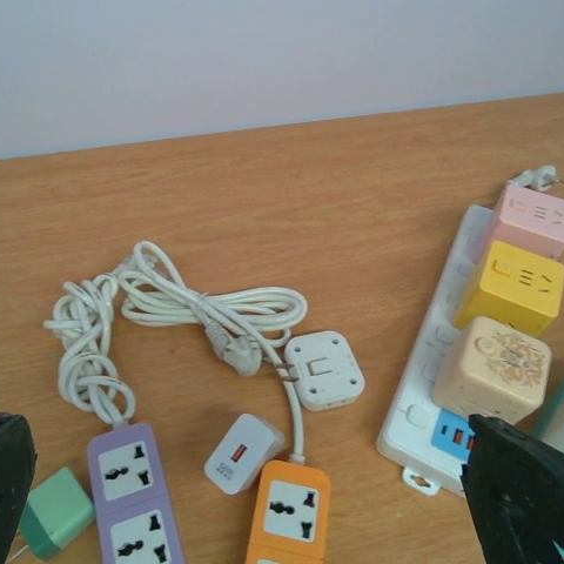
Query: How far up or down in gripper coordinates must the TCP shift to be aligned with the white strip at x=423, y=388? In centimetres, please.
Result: In the tool frame, the vertical correction needed to align with the white strip at x=423, y=388 is 16.6 centimetres down.
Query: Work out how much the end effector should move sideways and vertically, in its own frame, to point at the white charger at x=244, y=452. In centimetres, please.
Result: It's 0.2 centimetres left and 16.7 centimetres down.
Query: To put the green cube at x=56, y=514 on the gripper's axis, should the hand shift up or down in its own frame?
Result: In gripper coordinates, the vertical direction toward the green cube at x=56, y=514 is down.
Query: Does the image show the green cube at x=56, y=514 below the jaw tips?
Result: Yes.
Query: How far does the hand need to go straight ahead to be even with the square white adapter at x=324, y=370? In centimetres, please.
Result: Something like 24.6 centimetres.
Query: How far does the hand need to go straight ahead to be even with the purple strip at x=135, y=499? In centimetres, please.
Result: Something like 14.2 centimetres.
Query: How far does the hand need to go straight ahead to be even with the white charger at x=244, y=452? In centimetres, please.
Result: Something like 15.4 centimetres.
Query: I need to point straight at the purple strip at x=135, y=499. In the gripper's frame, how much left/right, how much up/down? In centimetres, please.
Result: The gripper should go 7.6 centimetres left and 20.0 centimetres down.
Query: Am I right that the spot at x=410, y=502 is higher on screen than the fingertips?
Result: No.
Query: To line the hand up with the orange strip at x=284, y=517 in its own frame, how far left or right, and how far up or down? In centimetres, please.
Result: Shift 2.5 centimetres right and 20.5 centimetres down.
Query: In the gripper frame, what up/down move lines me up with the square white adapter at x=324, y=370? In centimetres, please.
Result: The gripper should go 16.8 centimetres down.
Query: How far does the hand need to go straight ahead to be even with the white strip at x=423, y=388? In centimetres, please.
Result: Something like 22.2 centimetres.
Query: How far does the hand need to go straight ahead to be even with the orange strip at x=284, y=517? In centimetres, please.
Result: Something like 13.5 centimetres.
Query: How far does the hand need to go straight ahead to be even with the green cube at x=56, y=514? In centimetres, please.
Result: Something like 13.5 centimetres.
